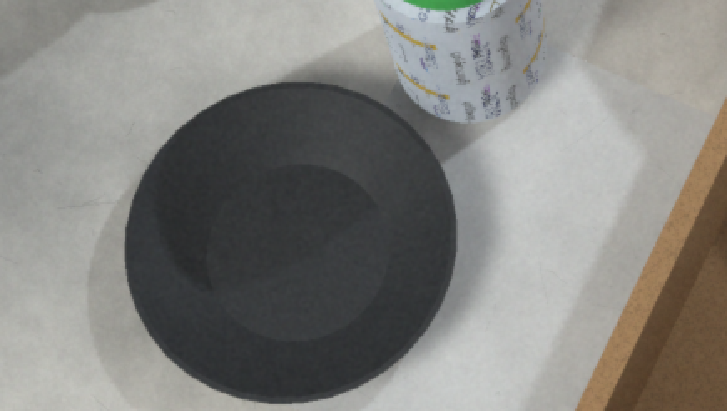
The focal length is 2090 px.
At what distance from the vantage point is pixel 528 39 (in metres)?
0.89

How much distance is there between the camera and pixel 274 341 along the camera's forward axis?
0.93 meters

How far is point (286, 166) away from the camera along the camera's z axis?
94.9cm

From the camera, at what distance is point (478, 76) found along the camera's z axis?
88.7 cm

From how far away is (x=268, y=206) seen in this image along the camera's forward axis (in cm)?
94.5

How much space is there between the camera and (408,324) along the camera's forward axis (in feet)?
2.96
